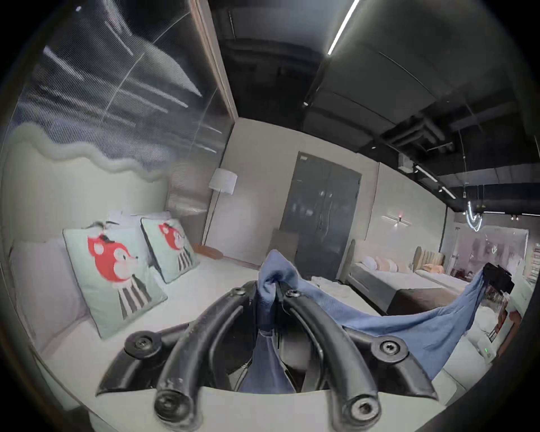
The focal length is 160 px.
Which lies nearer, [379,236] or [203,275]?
[203,275]

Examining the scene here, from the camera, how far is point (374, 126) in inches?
76.85

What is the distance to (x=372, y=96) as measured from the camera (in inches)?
53.34

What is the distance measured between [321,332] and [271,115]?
354.9 cm

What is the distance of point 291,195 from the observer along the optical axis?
2.964 meters

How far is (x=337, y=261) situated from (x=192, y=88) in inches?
145.12

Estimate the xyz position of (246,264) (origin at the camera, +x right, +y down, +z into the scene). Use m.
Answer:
(-0.448, 0.911, 2.896)

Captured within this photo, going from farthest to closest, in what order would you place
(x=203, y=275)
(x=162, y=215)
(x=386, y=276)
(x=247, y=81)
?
(x=247, y=81), (x=386, y=276), (x=162, y=215), (x=203, y=275)

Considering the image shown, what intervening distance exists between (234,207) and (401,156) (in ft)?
13.614

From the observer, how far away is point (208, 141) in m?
2.066

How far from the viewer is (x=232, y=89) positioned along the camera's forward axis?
9.343 feet

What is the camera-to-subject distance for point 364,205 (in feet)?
9.926

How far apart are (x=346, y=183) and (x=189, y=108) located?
2995 millimetres

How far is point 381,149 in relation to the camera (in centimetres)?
301.7

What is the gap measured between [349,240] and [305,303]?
3416mm

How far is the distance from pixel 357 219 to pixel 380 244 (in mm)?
904

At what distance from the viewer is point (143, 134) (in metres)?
0.832

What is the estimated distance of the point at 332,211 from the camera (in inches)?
118.46

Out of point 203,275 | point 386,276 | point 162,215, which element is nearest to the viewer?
point 203,275

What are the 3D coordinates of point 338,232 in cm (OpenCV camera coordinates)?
(137.9, 34.2, 303.1)

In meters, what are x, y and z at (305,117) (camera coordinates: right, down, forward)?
(0.616, -1.729, 2.420)

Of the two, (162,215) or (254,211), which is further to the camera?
(254,211)
